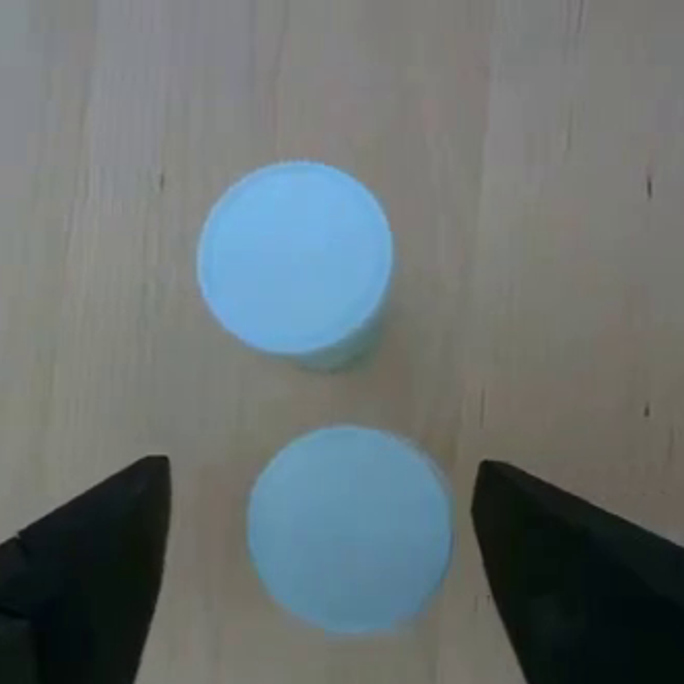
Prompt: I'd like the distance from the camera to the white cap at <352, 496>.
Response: 86 millimetres

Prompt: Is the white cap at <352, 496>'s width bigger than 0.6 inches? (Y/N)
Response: Y

